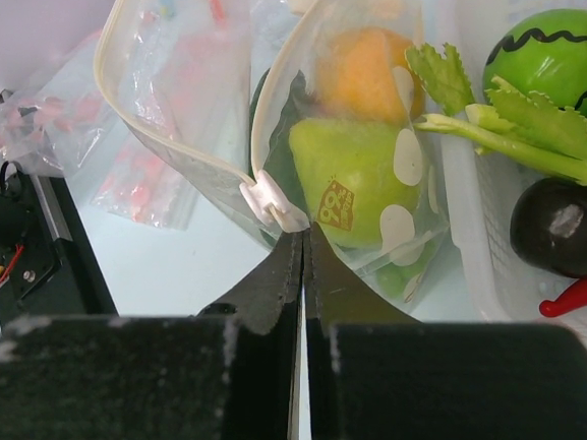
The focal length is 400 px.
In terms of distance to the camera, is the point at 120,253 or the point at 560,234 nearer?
the point at 560,234

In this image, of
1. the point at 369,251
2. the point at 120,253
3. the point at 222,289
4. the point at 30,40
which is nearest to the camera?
the point at 369,251

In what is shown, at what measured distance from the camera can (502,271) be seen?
23.5 centimetres

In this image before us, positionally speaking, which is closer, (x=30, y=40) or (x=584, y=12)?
(x=584, y=12)

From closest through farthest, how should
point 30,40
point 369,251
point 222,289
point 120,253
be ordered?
point 369,251 → point 222,289 → point 120,253 → point 30,40

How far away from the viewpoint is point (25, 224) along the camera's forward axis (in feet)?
1.689

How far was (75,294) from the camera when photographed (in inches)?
17.65

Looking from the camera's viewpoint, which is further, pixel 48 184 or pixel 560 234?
pixel 48 184

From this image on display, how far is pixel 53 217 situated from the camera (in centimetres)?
51.2

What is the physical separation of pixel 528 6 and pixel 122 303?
46.4cm

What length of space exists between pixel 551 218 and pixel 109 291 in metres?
0.436

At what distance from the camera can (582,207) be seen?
22.8 cm

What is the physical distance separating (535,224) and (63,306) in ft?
1.557

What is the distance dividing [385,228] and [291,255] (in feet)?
0.353

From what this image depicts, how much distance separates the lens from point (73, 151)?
1.817 ft

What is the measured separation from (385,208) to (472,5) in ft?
0.631

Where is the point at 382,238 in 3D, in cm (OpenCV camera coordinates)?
(4.8, 1.0, 20.7)

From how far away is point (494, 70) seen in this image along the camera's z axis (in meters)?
0.260

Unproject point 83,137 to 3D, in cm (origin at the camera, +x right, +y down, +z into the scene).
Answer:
(-29.6, -11.7, 56.3)

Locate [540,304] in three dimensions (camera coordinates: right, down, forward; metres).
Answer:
(0.160, 0.055, 0.245)

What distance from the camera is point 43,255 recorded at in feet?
1.598

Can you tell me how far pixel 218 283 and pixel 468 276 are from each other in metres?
0.255

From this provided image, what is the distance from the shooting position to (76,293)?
1.472 ft
